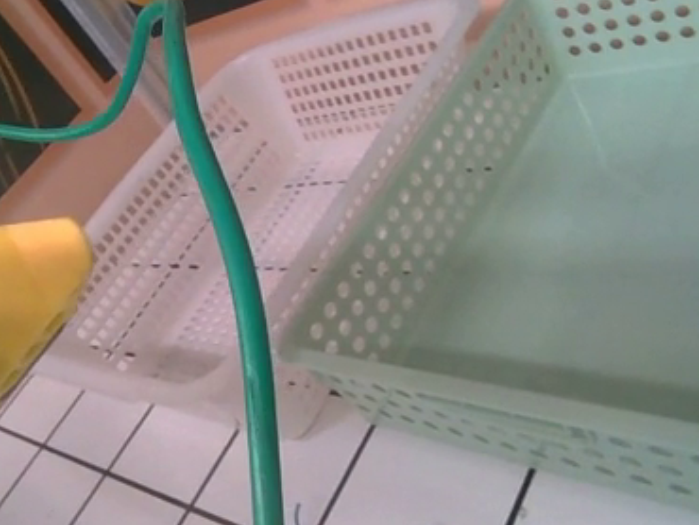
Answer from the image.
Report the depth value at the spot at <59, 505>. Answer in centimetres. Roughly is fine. ~52 cm
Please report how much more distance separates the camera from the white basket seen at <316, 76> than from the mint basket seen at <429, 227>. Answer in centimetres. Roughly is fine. ~16 cm
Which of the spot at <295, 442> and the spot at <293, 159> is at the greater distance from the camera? the spot at <293, 159>
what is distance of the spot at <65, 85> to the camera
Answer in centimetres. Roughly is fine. ~80 cm
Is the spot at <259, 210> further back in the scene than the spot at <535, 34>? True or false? true
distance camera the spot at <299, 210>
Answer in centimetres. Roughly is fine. ~63 cm
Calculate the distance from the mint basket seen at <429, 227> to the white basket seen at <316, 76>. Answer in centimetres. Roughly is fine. ~23 cm
